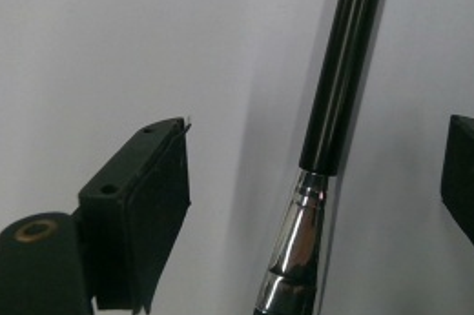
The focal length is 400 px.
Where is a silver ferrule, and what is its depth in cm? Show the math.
Location: (292, 284)
Opposite edges: (286, 314), (314, 173)
Apparent size = √((314 − 286)² + (314 − 173)²) = 144 px
Physical size ≈ 4.3 cm
Depth = focal length × physical size ÷ apparent size = 400 × 4.3 ÷ 144 = 11.9 cm
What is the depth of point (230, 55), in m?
0.134
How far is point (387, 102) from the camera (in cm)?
11.9
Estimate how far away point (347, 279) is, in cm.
12.2
